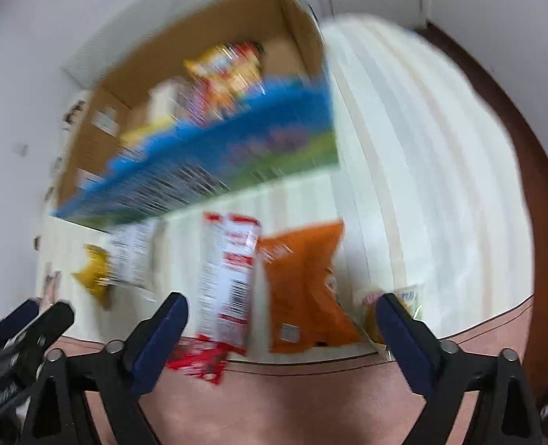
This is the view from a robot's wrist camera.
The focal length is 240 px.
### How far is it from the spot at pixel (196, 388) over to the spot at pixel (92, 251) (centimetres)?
approx. 23.3 cm

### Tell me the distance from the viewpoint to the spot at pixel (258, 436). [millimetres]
approx. 179 mm

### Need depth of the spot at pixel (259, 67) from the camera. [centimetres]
approx. 24.8 cm

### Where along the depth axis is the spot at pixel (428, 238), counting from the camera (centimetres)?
approx. 17.4 cm

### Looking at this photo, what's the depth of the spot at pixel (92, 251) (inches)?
approx. 10.9 in

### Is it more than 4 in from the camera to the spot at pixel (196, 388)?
yes

